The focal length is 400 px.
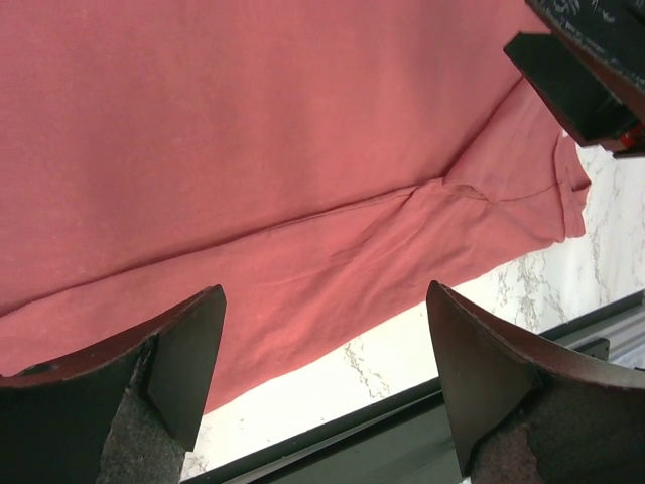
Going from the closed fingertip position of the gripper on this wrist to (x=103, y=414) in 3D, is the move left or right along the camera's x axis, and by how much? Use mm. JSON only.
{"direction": "left", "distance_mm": 38}

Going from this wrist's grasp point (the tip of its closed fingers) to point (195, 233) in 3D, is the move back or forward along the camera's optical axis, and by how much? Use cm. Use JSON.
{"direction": "forward", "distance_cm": 11.6}

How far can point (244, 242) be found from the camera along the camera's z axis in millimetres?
280

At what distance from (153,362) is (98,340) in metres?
0.19

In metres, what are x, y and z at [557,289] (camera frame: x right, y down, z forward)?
(0.303, 0.061, 0.517)

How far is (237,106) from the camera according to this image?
0.874 feet

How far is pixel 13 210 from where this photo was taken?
0.21 metres

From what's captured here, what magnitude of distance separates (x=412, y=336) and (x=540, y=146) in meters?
0.26

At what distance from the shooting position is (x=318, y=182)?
0.31 metres

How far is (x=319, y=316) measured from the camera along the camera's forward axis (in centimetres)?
32.2

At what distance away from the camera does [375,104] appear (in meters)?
0.32

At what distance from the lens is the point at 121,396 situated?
75 millimetres

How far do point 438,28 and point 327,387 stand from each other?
0.33 m

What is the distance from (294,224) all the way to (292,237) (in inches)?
0.40

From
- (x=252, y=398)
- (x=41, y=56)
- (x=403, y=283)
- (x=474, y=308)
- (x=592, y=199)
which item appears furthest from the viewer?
(x=592, y=199)

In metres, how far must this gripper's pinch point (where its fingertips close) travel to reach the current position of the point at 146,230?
0.15

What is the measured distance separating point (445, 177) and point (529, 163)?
14.0 cm

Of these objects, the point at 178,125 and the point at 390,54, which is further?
the point at 390,54

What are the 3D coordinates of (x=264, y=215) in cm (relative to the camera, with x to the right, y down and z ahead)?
(-4.6, -2.1, 28.8)

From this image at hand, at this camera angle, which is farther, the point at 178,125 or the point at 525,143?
the point at 525,143

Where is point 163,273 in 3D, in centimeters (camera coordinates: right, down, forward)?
(-10.7, 2.0, 25.7)

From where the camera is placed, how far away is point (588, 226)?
0.53 m

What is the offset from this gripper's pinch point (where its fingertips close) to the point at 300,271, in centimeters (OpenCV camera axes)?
(-2.0, 0.3, 15.9)

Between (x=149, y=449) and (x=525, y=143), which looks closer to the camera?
(x=149, y=449)

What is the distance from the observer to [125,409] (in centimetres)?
7.7

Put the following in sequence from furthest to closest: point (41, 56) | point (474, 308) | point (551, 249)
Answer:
point (551, 249), point (41, 56), point (474, 308)

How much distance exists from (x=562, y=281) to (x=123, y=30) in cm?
55.0
